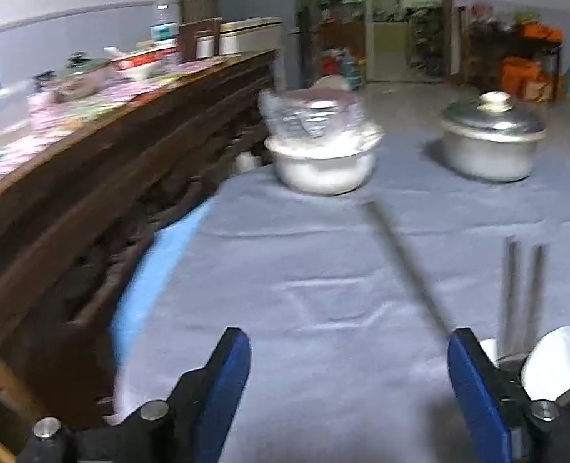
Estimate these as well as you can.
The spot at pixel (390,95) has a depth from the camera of 377.6 centimeters.
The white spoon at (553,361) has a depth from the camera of 16.8 centimeters.
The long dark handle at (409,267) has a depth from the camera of 43.7 centimeters.
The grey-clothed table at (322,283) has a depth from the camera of 43.6 centimeters.
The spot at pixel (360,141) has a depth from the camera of 56.8 centimeters.
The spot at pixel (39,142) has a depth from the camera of 40.7 centimeters.
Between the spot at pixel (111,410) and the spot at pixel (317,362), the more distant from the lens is the spot at pixel (111,410).
